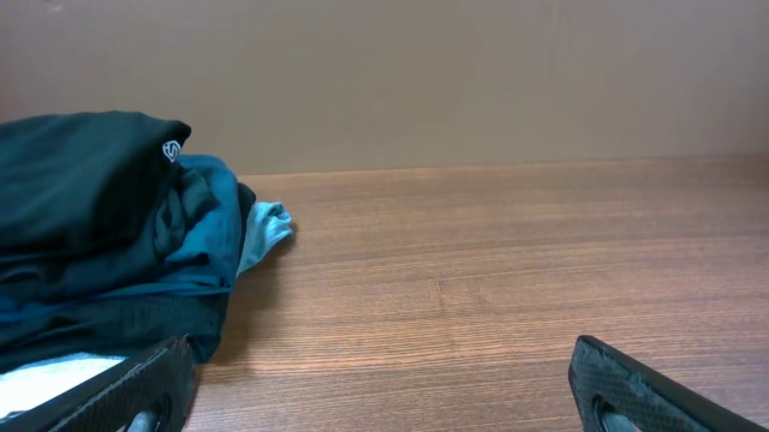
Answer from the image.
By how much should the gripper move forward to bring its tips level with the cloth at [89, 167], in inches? approximately 7.7 inches
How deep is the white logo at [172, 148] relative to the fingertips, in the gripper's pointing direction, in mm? approximately 296 millimeters
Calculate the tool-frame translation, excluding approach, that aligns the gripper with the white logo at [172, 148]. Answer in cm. left: 20.7 centimeters, then down: 3.3 centimeters
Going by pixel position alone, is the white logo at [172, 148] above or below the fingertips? above
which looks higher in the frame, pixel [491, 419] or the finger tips the finger tips
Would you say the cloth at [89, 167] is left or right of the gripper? left
